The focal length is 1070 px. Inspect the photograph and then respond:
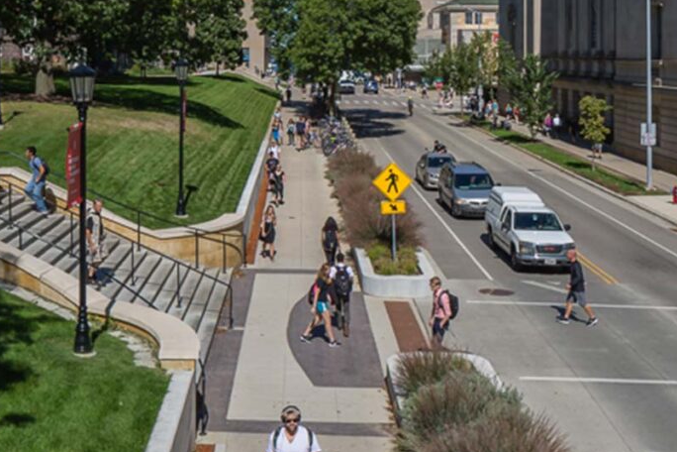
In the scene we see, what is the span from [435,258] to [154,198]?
8588 mm

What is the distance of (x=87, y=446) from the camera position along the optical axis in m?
12.4

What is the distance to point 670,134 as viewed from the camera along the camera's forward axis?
53.2 meters

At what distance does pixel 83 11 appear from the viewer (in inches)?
1584

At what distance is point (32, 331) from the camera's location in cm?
1604

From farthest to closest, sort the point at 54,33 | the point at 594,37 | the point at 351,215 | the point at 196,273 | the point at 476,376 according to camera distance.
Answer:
the point at 594,37, the point at 54,33, the point at 351,215, the point at 196,273, the point at 476,376

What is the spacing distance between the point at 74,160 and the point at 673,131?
40.8 metres

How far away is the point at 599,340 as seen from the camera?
22.0 metres

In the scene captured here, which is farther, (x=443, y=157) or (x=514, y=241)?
(x=443, y=157)

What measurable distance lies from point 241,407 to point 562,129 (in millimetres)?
61273

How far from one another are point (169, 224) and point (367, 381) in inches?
449

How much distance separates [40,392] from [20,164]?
19736 mm

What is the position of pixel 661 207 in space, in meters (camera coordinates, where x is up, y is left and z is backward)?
(0.70, -12.58, -42.05)

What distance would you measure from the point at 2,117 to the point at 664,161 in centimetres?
3225

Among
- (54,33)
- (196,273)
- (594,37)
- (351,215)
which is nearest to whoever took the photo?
(196,273)

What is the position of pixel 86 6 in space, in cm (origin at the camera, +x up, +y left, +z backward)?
(830, 954, -4049)

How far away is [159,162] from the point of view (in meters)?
37.1

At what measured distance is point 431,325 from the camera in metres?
21.7

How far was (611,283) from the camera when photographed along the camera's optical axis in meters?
28.4

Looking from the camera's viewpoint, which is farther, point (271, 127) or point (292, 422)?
point (271, 127)

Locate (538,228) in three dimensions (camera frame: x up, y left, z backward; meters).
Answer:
(-0.08, -5.73, -30.77)

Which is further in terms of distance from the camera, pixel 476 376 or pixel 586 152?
pixel 586 152

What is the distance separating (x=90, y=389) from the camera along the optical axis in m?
14.1
